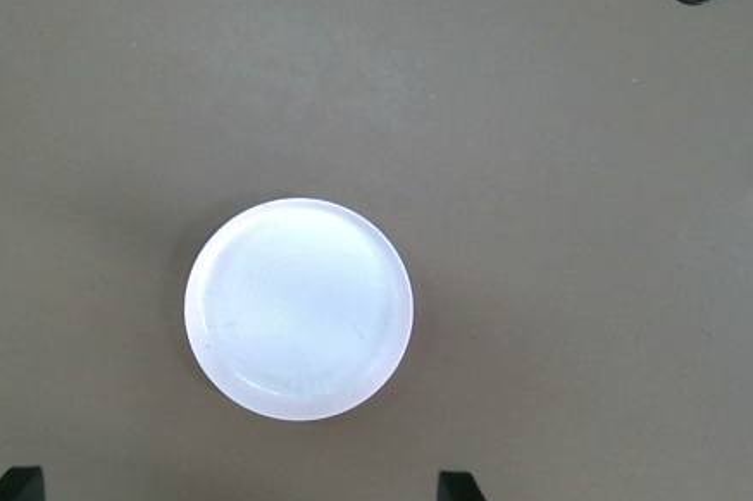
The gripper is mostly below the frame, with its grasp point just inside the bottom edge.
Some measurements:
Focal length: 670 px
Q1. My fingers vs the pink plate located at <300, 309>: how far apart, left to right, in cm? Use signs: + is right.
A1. +2

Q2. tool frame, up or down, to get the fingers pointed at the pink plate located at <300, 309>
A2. down

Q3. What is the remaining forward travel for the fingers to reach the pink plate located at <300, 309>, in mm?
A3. 391

